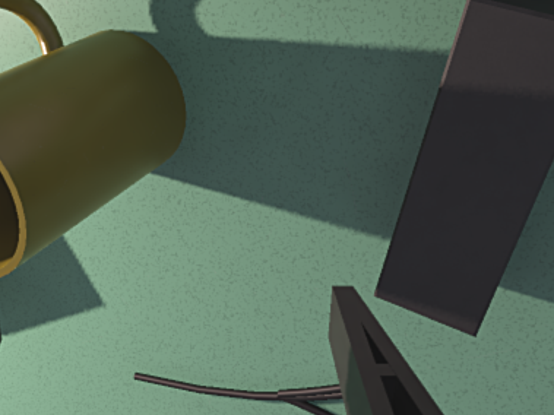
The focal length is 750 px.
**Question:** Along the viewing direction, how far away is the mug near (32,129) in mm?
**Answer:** 255 mm.

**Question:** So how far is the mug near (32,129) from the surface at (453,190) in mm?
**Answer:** 145 mm.

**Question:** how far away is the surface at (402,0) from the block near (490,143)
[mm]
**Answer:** 66 mm.

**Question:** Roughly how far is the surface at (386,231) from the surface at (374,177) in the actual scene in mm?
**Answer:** 24 mm.

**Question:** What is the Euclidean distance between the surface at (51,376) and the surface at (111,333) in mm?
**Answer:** 76 mm.

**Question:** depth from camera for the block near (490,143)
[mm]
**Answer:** 245 mm.

